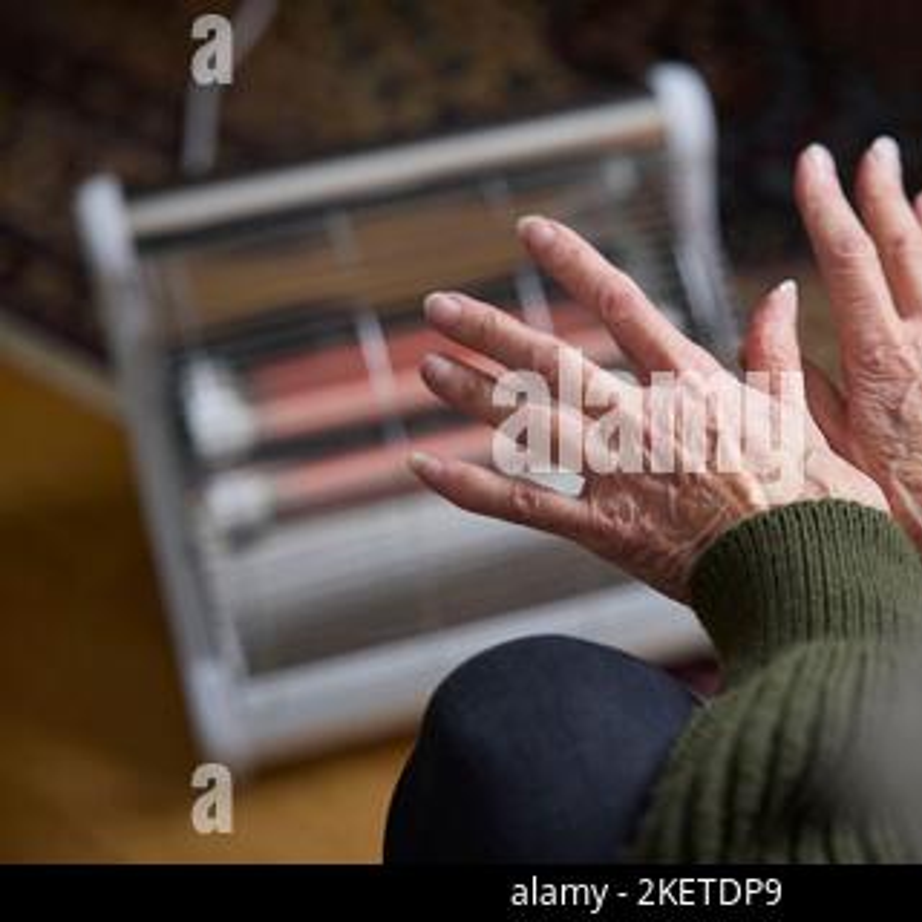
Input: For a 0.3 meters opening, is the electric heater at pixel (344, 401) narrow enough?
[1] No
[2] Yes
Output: [1]
